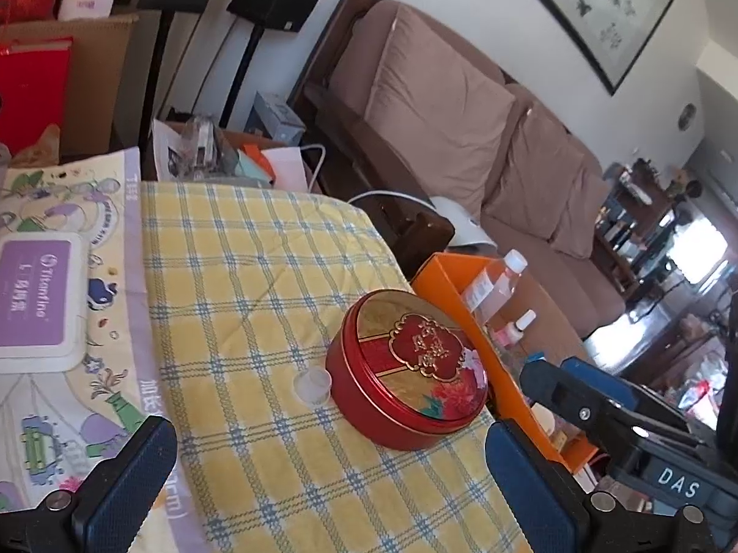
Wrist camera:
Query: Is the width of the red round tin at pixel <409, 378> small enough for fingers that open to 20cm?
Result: yes
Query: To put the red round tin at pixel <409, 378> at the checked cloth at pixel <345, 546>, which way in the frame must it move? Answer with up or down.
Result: down
